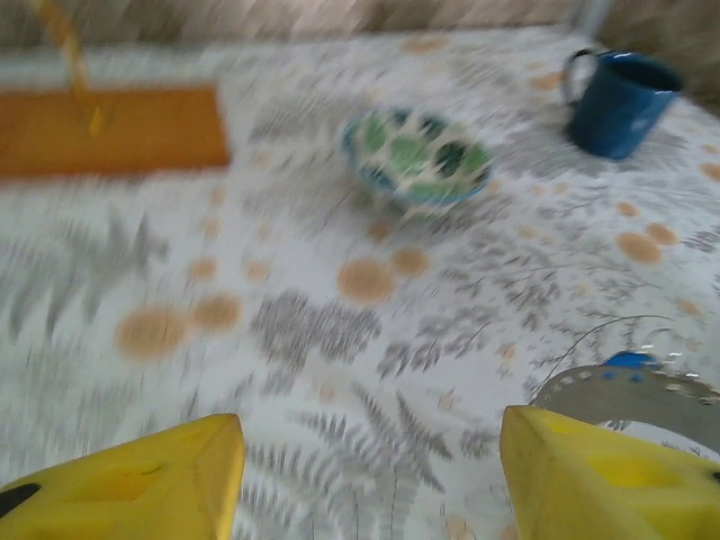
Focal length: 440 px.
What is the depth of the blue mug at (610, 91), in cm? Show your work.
Physical size: about 11.4 cm
Opposite edges: (573, 142), (639, 54)
Apparent size = sqrt((639 - 573)^2 + (142 - 54)^2) = 110 px
Depth = focal length * physical size / apparent size = 440 * 11.4 / 110 = 45.6 cm
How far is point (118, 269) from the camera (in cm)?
29.9
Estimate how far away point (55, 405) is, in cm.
23.7
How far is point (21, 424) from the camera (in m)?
0.228
